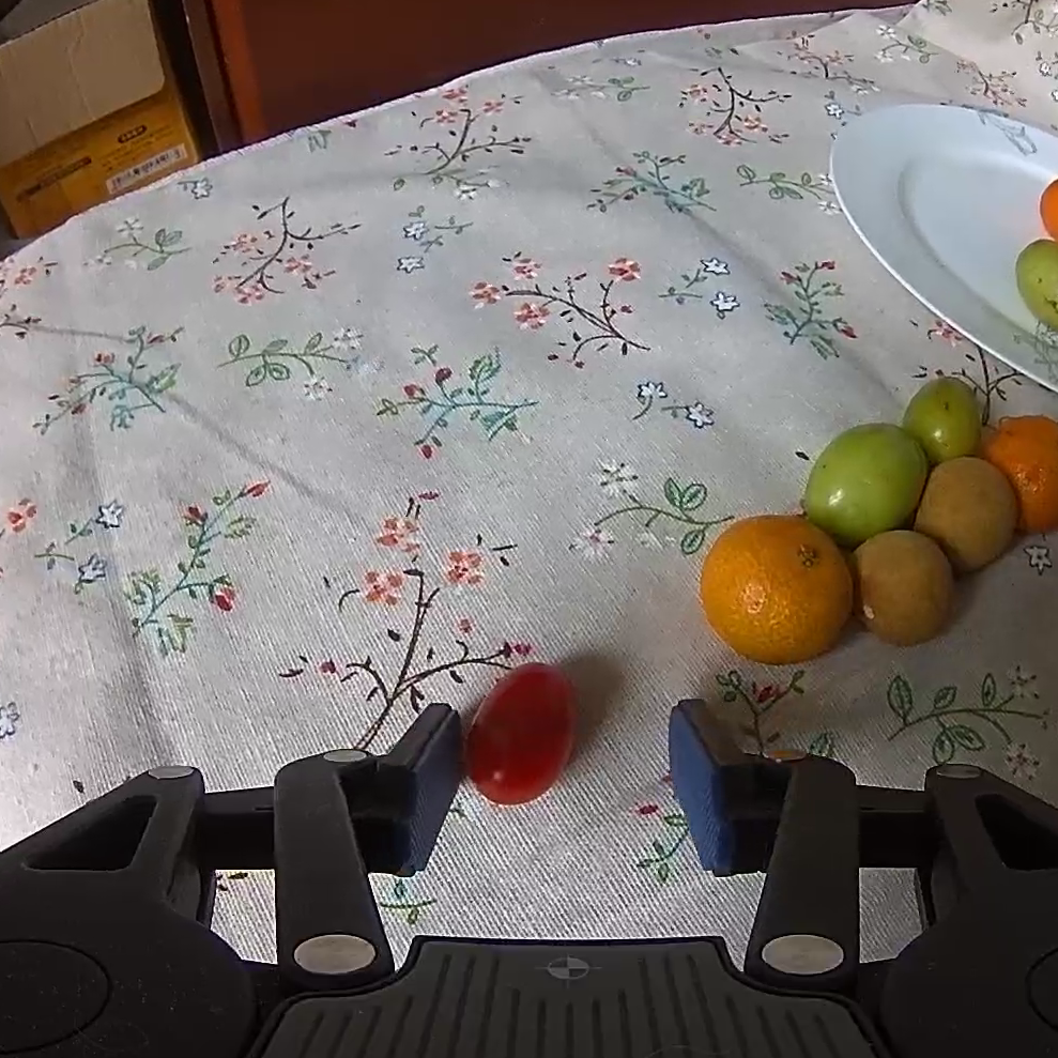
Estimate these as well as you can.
If this photo were printed and then turned round through a half circle, which side would the white plate at (940, 188) be on, right or left?
a) right
b) left
b)
To keep the part of the cardboard box at (73, 116) in the shot while discarding one half, left or right, which half goes?
a) left
b) right
b)
If the small red tomato at (518, 744) were pushed toward the right edge of the photo, would it get horizontally farther from the green fruit at (869, 478)?
a) no
b) yes
a)
In Hebrew reading order, which of the green fruit at (869, 478) or the small red tomato at (518, 744) would be read last?
a) the small red tomato
b) the green fruit
a)
If the two vertical halves of the frame changed places, would the part of the white plate at (940, 188) be found to the right of the centre line?
a) yes
b) no
b)
